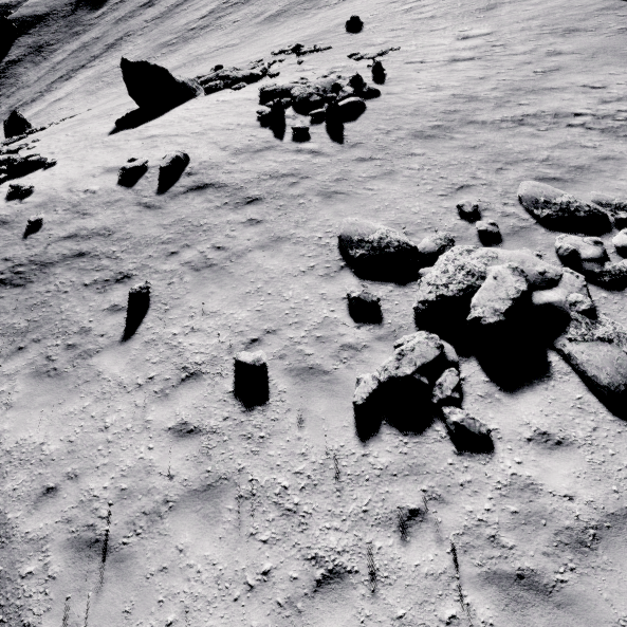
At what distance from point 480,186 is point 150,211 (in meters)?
9.78

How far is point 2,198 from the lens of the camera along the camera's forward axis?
42.6ft

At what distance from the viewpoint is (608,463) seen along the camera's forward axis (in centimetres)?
485

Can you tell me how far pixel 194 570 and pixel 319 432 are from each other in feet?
8.43

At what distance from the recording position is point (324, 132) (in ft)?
40.9

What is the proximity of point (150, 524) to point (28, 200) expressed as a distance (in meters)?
13.1

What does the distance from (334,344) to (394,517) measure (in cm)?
306

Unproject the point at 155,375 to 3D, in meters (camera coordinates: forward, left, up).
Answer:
(6.84, 3.17, -1.26)

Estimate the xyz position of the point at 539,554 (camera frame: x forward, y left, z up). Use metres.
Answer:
(4.28, -2.91, -3.10)

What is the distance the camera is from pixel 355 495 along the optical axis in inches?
197

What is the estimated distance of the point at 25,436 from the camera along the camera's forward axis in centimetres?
649

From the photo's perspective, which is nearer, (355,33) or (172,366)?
(172,366)

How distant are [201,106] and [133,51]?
53.1 metres

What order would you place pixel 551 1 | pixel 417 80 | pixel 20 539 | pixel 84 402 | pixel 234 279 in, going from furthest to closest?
pixel 551 1 > pixel 417 80 > pixel 234 279 > pixel 84 402 > pixel 20 539

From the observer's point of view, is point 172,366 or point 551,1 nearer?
point 172,366

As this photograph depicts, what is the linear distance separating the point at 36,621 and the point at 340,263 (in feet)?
25.5

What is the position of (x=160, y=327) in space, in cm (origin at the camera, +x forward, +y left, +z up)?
(774, 349, -32)

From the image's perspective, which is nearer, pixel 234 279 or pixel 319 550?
pixel 319 550

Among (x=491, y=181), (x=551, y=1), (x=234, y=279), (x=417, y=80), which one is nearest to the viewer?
(x=234, y=279)

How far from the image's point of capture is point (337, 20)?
27.8 m

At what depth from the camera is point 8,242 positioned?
10861 millimetres

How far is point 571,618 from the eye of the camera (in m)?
3.89

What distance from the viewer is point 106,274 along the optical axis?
9214 millimetres
